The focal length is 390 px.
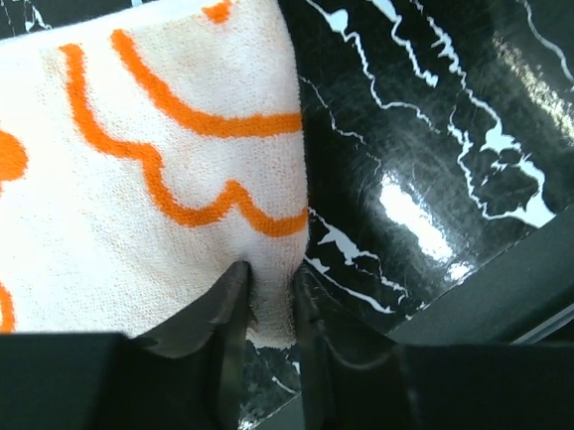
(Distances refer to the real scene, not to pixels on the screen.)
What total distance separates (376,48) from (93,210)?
0.386 ft

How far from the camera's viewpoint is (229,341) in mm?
83

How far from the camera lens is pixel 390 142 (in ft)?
0.463

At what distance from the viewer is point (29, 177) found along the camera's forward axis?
14.4 centimetres

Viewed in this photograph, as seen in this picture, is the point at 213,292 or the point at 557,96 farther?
the point at 557,96

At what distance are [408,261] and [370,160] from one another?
0.041 metres

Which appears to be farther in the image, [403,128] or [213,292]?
[403,128]

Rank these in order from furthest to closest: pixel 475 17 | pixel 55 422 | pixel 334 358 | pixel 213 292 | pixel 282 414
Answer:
pixel 282 414, pixel 475 17, pixel 213 292, pixel 334 358, pixel 55 422

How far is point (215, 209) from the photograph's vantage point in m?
0.138

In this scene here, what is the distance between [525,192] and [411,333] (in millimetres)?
66

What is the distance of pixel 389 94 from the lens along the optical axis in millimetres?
139

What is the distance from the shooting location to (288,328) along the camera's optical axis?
0.143 m

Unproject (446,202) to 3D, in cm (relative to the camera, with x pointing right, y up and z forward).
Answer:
(5.8, 0.5, 14.2)

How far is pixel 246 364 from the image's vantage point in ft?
0.527

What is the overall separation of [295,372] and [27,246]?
119mm

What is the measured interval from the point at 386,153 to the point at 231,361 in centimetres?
9.2

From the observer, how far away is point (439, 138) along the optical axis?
5.47 inches

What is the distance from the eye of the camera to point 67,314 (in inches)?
5.88

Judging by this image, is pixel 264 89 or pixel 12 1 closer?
pixel 264 89

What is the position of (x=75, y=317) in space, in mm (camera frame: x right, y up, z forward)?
(-84, -41, 149)

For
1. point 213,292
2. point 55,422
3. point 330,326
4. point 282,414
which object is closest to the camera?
point 55,422

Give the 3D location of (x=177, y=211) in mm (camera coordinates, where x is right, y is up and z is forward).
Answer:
(-40, 1, 139)

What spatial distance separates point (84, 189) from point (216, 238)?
2.08 inches
